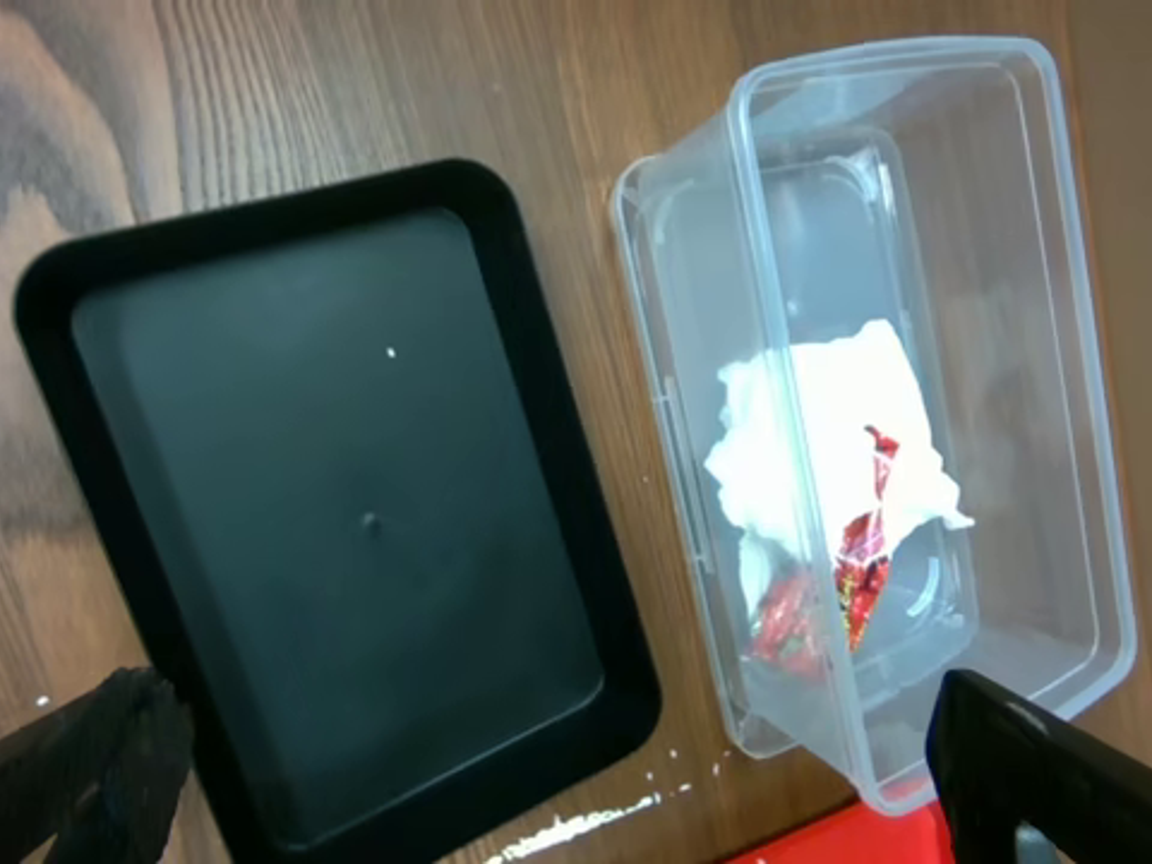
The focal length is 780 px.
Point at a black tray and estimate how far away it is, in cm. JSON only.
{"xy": [294, 346], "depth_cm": 32.4}
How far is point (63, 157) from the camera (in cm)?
29.1
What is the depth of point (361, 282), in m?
0.334
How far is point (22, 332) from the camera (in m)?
0.262
